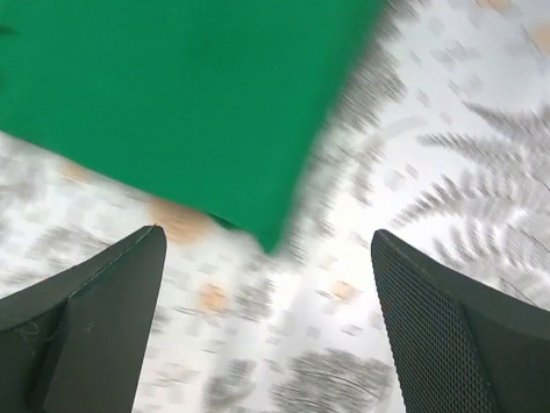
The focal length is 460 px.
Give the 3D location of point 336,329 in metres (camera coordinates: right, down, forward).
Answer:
(0.029, 0.058, 0.220)

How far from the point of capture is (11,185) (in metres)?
0.264

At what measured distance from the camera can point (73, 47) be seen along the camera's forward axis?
0.262m

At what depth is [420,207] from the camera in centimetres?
21.9

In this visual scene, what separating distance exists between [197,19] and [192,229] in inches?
4.63

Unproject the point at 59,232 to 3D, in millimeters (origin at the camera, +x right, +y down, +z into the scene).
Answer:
(-121, 14, 255)

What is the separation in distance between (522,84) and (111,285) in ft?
0.677

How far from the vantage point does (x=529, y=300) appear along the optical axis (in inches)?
8.09

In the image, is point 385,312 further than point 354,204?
No

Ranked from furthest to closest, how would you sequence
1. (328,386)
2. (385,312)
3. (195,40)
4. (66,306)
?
(195,40) > (328,386) > (385,312) > (66,306)

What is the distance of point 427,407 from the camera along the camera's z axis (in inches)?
3.87

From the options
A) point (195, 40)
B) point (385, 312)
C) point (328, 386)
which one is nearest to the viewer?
point (385, 312)

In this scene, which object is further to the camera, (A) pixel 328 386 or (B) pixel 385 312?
(A) pixel 328 386

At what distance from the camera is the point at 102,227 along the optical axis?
250mm

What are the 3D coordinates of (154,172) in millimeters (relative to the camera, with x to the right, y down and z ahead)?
(-65, -18, 245)

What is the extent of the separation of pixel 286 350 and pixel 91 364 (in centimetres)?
14.2

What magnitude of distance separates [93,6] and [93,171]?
10.0 cm

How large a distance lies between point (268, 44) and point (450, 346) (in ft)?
0.634

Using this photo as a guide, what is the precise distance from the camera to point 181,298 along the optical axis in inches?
9.31

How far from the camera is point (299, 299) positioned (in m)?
0.225

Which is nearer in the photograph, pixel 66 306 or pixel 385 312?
pixel 66 306

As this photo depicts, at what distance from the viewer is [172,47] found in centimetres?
25.1

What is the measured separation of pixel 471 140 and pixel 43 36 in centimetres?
24.9
